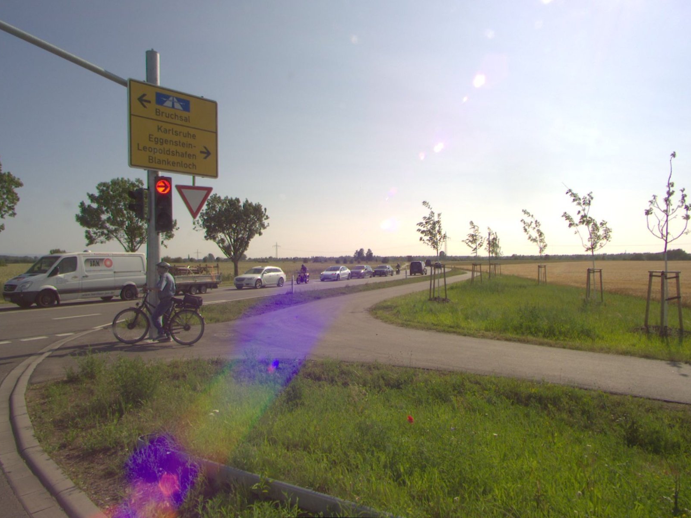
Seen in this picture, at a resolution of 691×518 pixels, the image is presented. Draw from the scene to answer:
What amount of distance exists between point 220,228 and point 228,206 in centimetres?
563

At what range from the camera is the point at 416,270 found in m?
56.6

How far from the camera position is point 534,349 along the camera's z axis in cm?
955

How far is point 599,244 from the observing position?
21610mm

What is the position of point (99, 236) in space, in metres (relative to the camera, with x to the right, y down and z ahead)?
(-22.17, -1.93, 37.37)

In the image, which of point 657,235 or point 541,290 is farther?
point 541,290

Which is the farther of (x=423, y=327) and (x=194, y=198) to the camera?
(x=423, y=327)

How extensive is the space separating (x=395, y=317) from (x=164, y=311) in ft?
27.1

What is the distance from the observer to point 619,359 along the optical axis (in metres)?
8.86

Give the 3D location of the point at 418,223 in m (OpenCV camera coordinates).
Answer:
(3.75, -1.76, 22.16)

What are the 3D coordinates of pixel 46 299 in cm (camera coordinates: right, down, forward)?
(-1229, 159, 1688)

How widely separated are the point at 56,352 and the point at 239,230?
4143 cm

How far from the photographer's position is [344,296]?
23.9 meters

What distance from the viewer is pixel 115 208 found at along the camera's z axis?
38.5 m

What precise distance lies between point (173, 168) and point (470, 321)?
9.37 meters

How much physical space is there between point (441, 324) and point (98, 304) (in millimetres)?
14057

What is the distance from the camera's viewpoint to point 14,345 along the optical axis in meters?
8.05

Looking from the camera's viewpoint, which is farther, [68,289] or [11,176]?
[11,176]

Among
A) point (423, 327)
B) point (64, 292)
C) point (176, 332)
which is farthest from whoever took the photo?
point (64, 292)

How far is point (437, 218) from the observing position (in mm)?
21678

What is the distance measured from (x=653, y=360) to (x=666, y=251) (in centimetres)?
527

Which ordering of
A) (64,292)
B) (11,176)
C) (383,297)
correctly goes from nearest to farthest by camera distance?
(64,292) < (383,297) < (11,176)

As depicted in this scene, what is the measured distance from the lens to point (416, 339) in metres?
10.5
